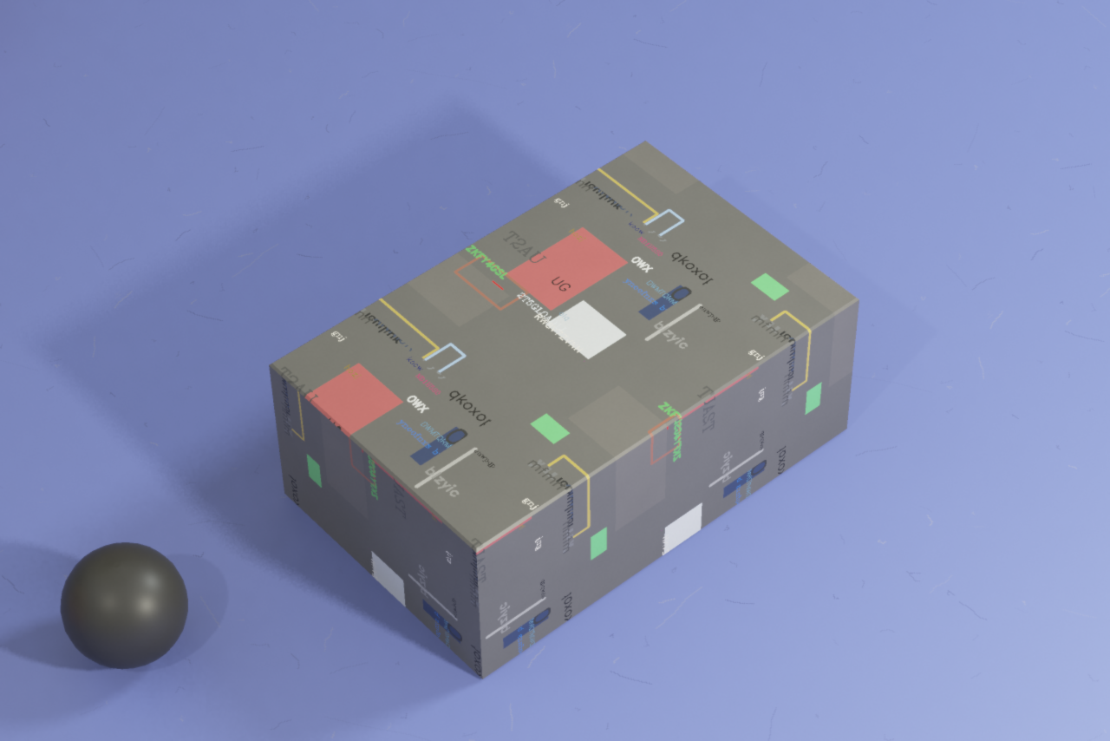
The z-distance from the camera to the box at [564, 402] is 875 mm.
Of the two, the surface at [753, 186] and the ball at [124, 606], the one nearest the camera is the ball at [124, 606].
The distance from the camera to the surface at [514, 533] is 842 mm.
The z-distance from the camera to the surface at [468, 155] is 1050 mm.
From the lens, the surface at [1042, 177] is about 1038 mm away.
The distance from the camera to the surface at [280, 226] is 1025 mm.
